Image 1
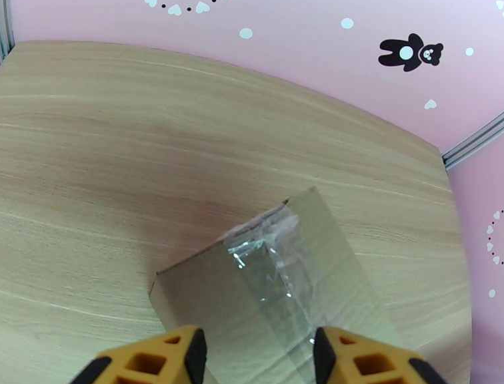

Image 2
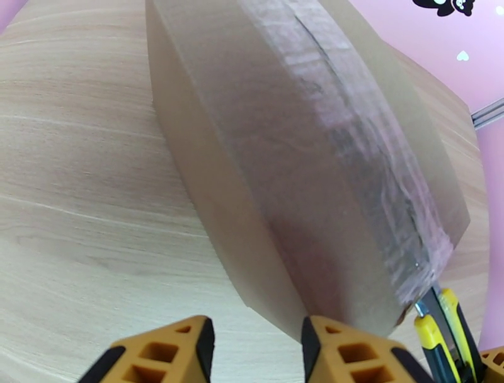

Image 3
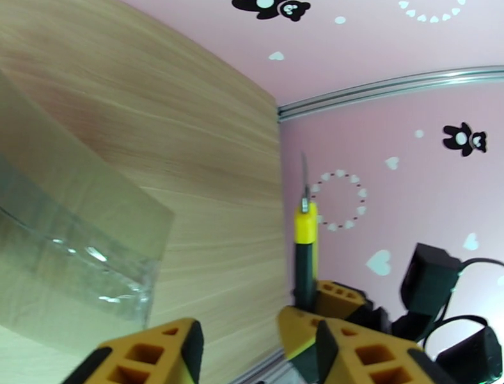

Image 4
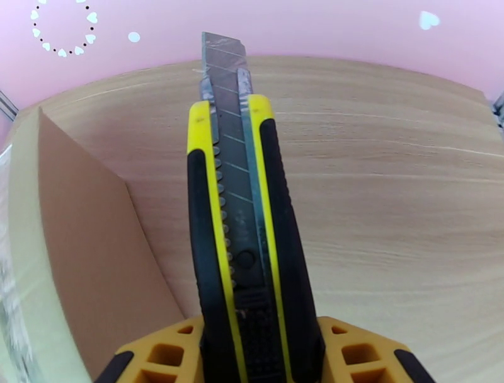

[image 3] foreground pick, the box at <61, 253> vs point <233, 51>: box at <61, 253>
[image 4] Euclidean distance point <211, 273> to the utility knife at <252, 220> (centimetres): 2.0
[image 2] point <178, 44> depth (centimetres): 9.1
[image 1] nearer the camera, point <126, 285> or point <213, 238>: point <126, 285>
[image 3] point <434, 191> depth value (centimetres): 56.9
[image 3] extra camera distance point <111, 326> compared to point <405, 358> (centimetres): 9.0
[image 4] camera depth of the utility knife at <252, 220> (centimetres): 8.0
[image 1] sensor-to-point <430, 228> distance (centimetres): 51.1
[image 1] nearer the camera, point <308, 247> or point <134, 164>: point <308, 247>
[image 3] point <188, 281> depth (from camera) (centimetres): 41.9
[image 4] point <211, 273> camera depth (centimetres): 7.3
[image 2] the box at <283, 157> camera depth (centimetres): 9.2
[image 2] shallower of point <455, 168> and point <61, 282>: point <61, 282>
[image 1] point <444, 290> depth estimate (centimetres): 45.9
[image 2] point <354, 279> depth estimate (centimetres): 9.1
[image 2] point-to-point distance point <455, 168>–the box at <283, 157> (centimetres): 50.8
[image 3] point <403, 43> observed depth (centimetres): 47.8
